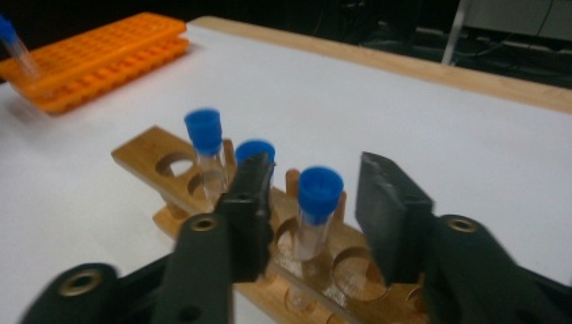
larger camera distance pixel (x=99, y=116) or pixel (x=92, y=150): Pixel (x=99, y=116).
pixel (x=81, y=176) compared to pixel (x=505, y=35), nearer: Pixel (x=81, y=176).
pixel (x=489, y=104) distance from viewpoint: 33.1 cm.
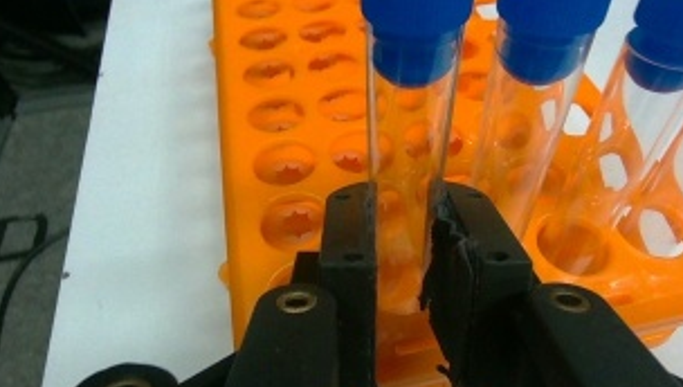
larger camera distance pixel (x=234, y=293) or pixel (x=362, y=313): Pixel (x=234, y=293).
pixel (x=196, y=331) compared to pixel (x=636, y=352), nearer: Pixel (x=636, y=352).
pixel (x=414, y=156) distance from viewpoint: 7.5 cm.
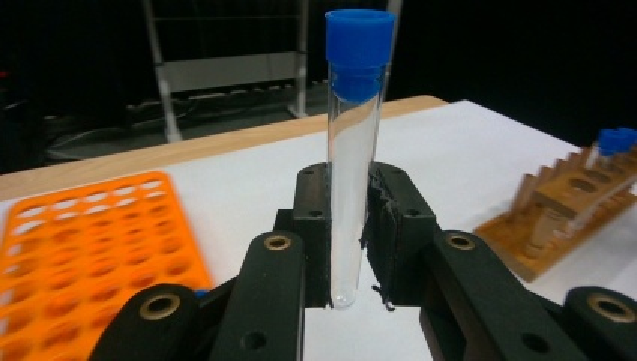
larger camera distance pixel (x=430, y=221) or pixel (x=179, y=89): Pixel (x=179, y=89).
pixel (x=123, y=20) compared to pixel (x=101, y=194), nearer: Pixel (x=101, y=194).
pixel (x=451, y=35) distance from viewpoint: 130.2 cm.
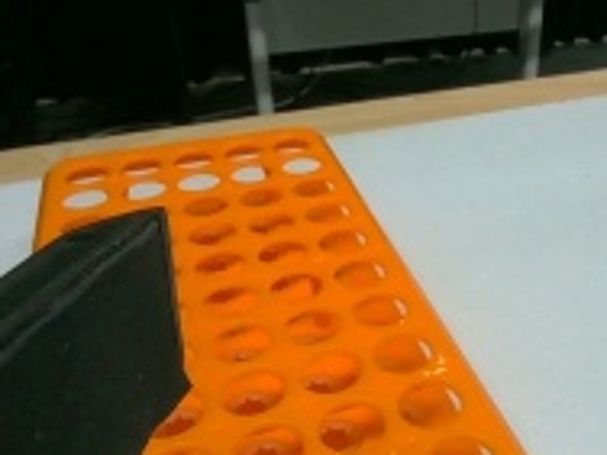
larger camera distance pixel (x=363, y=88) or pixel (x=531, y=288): Pixel (x=363, y=88).
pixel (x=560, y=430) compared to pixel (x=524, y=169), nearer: Pixel (x=560, y=430).
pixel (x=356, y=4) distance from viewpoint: 183.5 cm.
